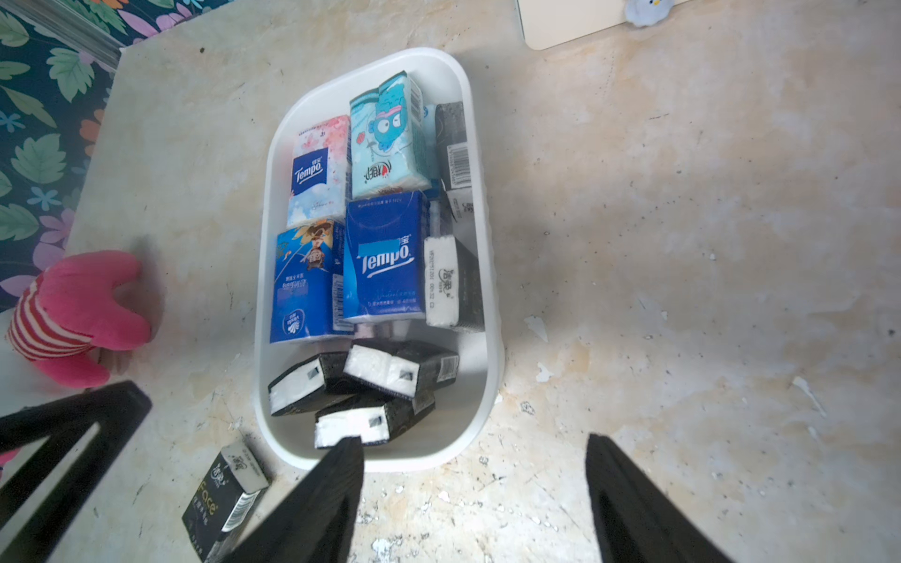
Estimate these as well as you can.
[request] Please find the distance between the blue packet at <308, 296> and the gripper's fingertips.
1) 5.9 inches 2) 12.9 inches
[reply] 1
